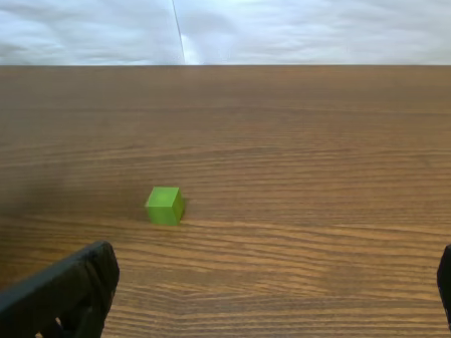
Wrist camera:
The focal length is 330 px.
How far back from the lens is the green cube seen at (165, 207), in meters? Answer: Roughly 0.314m.
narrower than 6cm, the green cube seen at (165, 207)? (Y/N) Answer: Y
